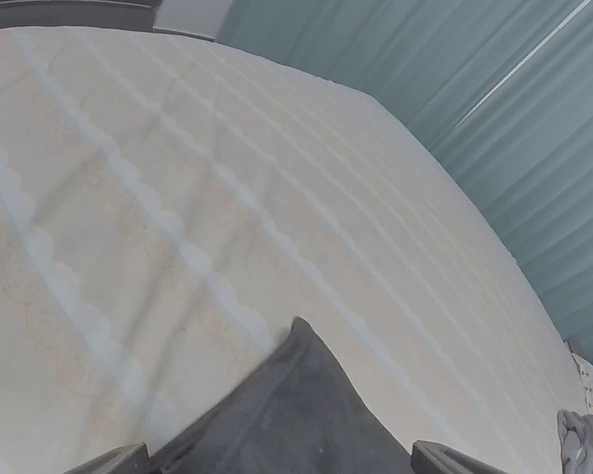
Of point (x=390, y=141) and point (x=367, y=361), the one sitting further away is point (x=390, y=141).
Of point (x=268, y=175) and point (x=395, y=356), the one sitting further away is point (x=268, y=175).
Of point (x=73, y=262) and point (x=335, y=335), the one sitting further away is point (x=335, y=335).
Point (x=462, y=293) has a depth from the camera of 397 millimeters.
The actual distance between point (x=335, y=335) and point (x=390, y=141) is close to 676 millimeters.
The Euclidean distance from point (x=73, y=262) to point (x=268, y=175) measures 193 millimeters.
